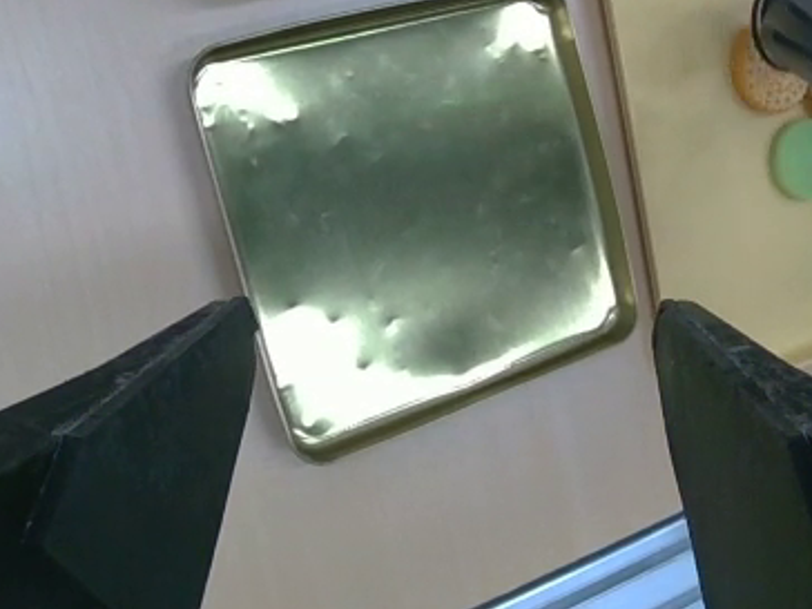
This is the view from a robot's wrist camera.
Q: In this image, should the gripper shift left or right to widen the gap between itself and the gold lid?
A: right
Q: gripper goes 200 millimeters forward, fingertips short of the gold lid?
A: No
